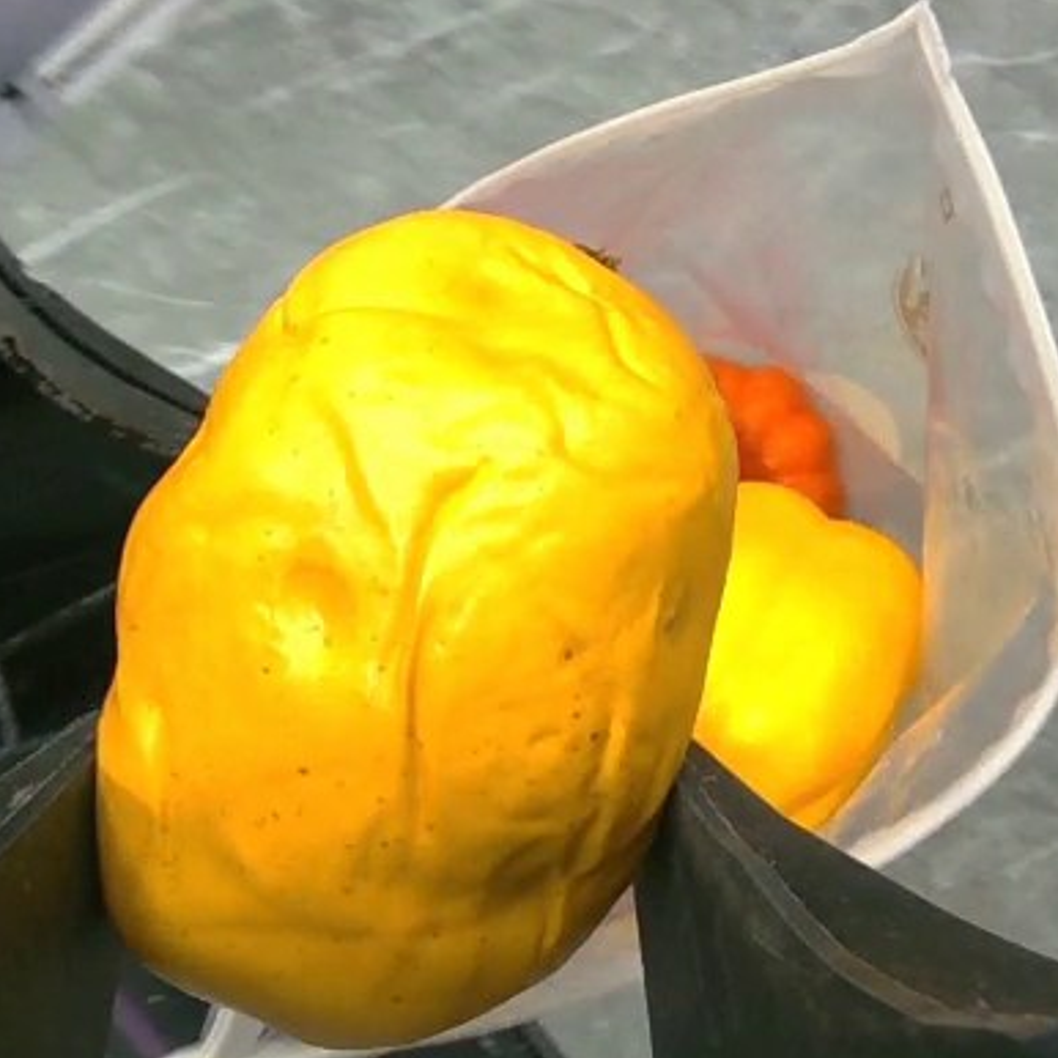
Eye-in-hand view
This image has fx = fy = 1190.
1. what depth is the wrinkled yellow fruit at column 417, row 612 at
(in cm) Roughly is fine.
Approx. 10 cm
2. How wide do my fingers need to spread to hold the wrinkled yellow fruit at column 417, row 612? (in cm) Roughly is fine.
Approx. 6 cm
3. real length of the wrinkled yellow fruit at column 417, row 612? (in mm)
Approx. 81 mm
